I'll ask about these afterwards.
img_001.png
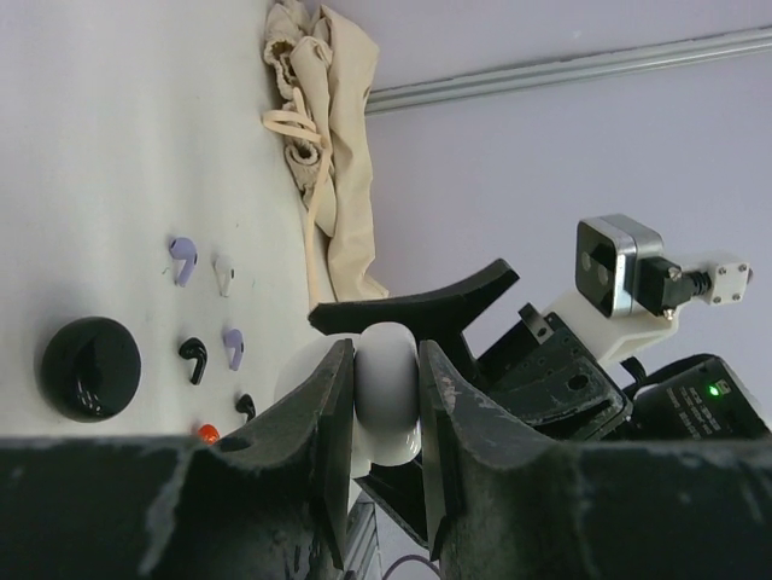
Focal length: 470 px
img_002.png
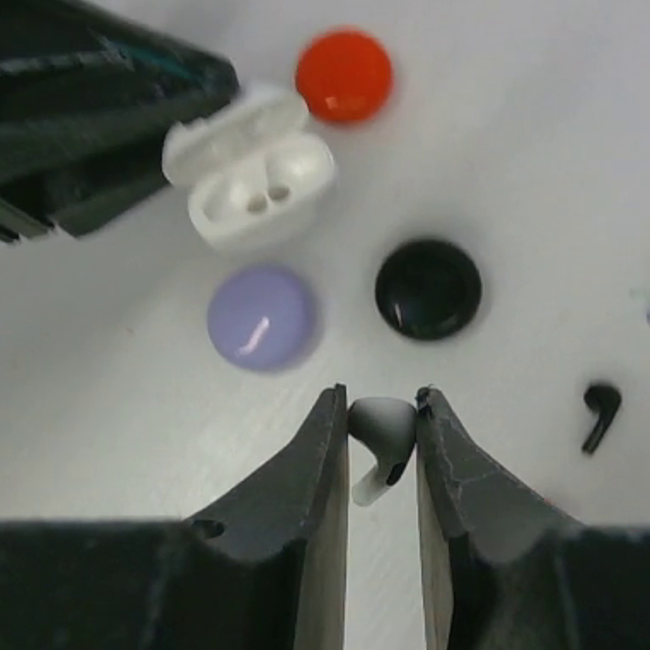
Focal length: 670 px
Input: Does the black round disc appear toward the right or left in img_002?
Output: right
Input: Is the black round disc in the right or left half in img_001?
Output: left
